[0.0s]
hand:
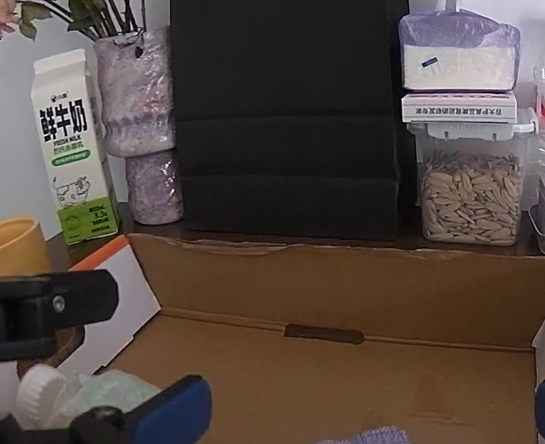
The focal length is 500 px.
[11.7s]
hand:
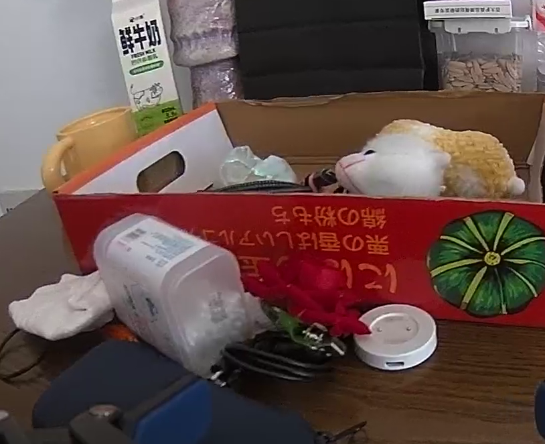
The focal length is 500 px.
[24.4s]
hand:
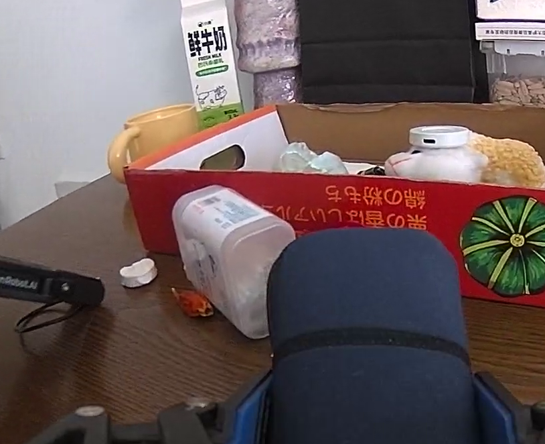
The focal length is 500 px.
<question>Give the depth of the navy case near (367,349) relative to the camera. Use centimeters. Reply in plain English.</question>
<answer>It's about 10.7cm away.</answer>
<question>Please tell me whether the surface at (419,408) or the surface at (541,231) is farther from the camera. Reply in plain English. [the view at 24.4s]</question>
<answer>The surface at (541,231) is further away.</answer>
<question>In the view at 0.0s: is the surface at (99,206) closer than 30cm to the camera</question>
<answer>no</answer>
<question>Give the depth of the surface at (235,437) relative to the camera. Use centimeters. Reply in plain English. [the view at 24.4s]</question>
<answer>8.8cm or so.</answer>
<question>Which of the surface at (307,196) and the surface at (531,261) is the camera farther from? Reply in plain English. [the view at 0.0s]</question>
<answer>That's the surface at (307,196).</answer>
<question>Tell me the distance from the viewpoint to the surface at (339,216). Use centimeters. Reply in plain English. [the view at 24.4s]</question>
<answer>Maybe 28.6cm.</answer>
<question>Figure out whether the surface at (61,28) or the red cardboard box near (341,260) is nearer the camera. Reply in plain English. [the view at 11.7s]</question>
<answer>The red cardboard box near (341,260).</answer>
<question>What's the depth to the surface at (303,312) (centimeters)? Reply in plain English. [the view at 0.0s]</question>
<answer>The depth is 34.7cm.</answer>
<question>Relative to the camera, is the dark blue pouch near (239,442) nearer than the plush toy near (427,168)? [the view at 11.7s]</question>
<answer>yes</answer>
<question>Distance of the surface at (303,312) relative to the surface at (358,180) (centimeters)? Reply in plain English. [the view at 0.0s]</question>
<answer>Roughly 18.1cm in a straight line.</answer>
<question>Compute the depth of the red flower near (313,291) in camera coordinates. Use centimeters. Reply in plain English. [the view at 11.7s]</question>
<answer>That's 21.8cm.</answer>
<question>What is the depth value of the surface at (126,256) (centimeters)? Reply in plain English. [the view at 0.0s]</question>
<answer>About 38.3cm from the camera.</answer>
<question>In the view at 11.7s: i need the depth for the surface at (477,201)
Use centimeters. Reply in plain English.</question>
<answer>20.3cm from the camera.</answer>
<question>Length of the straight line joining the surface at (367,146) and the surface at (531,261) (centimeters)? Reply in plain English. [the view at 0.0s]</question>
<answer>Looks like 23.0cm.</answer>
